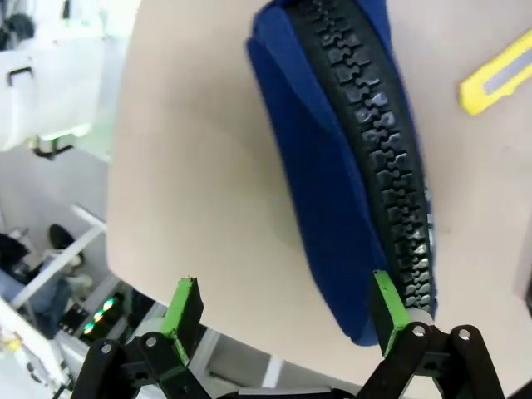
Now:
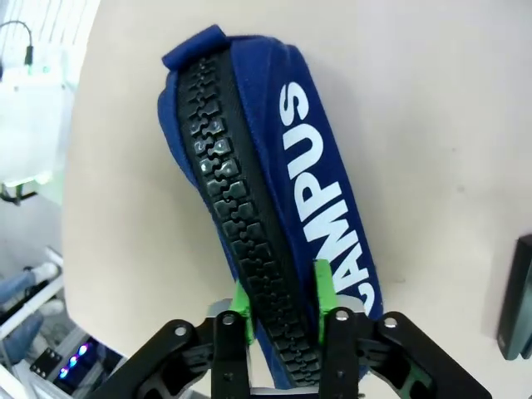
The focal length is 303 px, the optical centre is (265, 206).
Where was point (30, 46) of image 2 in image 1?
[66, 1]
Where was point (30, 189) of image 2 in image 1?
[66, 142]
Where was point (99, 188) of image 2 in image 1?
[152, 133]
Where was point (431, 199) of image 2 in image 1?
[479, 155]
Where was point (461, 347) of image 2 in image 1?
[493, 305]
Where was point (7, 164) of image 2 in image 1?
[47, 116]
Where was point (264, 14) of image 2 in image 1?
out of view
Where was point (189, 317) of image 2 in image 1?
[238, 262]
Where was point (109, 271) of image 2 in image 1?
[158, 217]
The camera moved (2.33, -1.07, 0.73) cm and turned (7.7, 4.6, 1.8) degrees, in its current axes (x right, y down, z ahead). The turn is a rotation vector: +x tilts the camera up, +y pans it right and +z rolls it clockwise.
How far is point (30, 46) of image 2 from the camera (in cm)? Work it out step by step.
Match in image 1: (66, 1)
Lens distortion: too large to triangulate
Estimated depth ≈ 27.6 cm
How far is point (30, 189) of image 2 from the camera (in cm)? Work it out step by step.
Match in image 1: (66, 142)
Lens distortion: too large to triangulate
Estimated depth ≈ 39.3 cm
